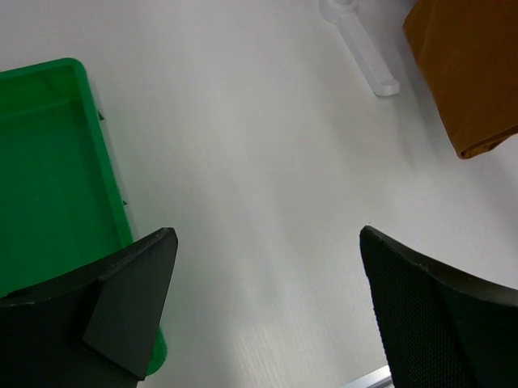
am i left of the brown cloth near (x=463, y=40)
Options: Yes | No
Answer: Yes
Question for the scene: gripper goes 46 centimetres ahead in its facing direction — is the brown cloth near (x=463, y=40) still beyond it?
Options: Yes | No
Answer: No
